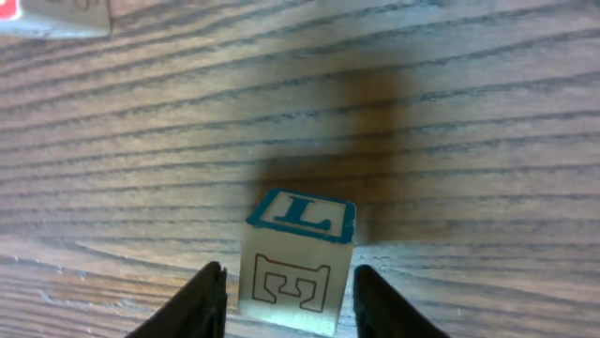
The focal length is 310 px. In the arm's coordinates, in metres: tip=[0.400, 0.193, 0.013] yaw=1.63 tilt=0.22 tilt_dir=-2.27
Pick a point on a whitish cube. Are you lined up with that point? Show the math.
Whitish cube: at (300, 253)
Where the gripper would land: (296, 279)
Gap right in the picture: about 0.003 m
Gap up in the picture: about 0.016 m
Picture right, in the arm's axes = (cos(yaw), sin(yaw)) = (cos(1.63), sin(1.63)) = (-0.059, 0.998)
Picture up, in the arm's axes = (-sin(yaw), cos(yaw)) = (-0.998, -0.059)
Move = gap right * picture right + gap up * picture up = 0.003 * (-0.059, 0.998) + 0.016 * (-0.998, -0.059) = (-0.016, 0.002) m
Goal = tip + move = (0.400, 0.193) + (-0.016, 0.002) = (0.384, 0.195) m
Length of the move = sqrt((-0.016)^2 + 0.002^2) = 0.016 m
Lined up (within 0.02 m)? 0.016 < 0.02, so yes
